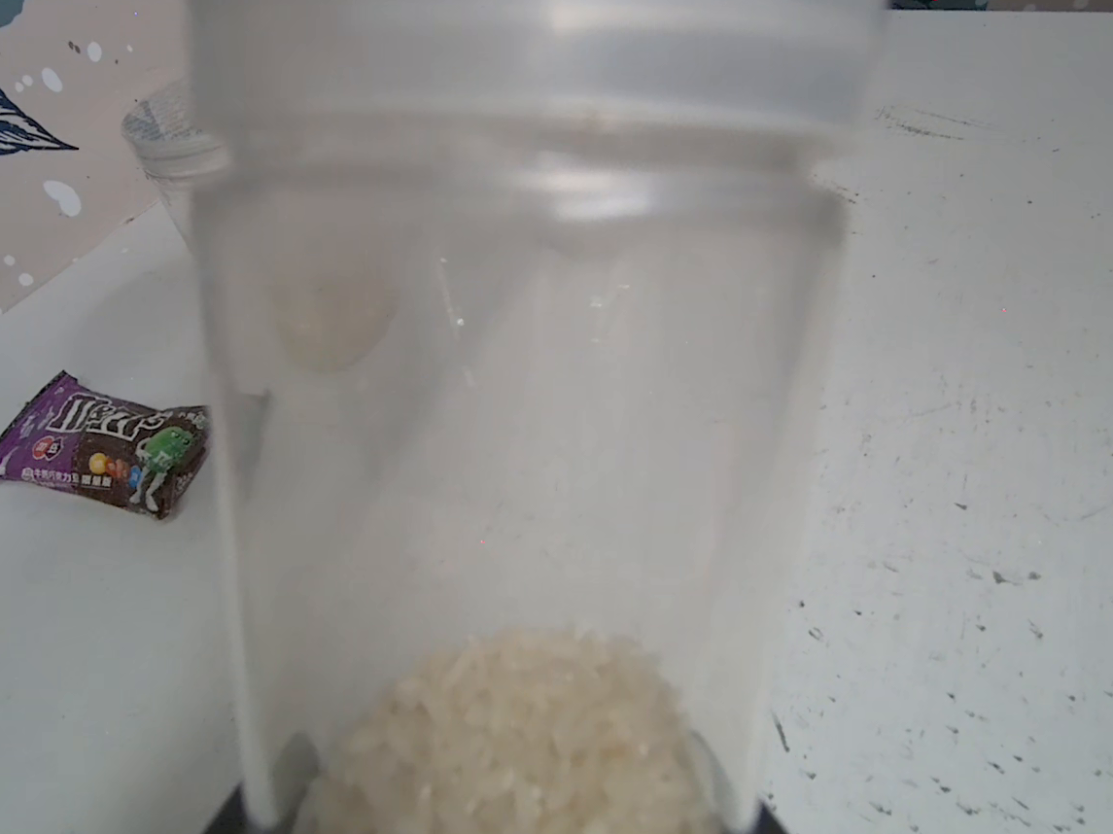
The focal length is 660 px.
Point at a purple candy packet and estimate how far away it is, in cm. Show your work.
Location: (87, 443)
Endpoints: (85, 494), (106, 396)
Apparent size = sqrt((106 - 85)**2 + (494 - 396)**2) = 100 px
True size ~ 4.5 cm
Distance from the camera = focal length * true size / apparent size = 660 * 4.5 / 100 = 29.7 cm
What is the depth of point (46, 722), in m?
0.238
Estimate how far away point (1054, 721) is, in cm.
18.1
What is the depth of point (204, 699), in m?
0.232
